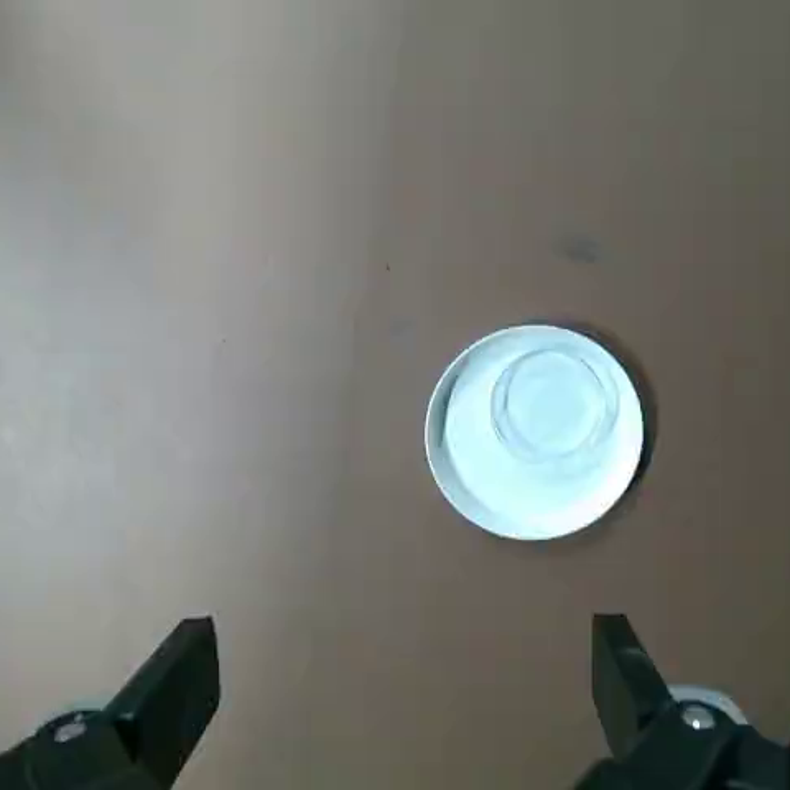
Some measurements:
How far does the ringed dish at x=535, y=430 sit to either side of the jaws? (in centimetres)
right 8.6
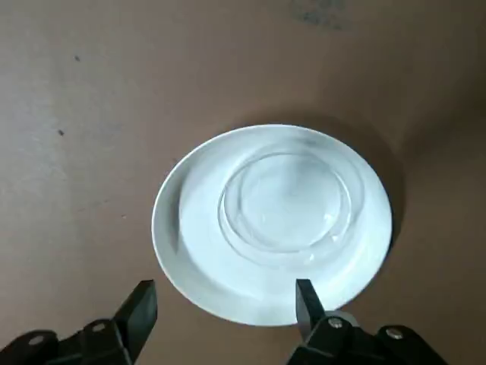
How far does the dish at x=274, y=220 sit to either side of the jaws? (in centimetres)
right 3.3
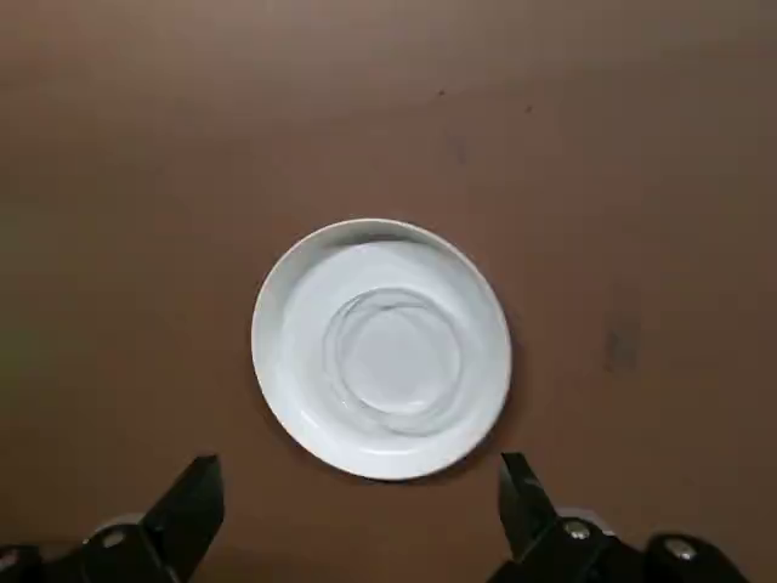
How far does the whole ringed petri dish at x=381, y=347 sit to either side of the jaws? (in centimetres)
right 0.2
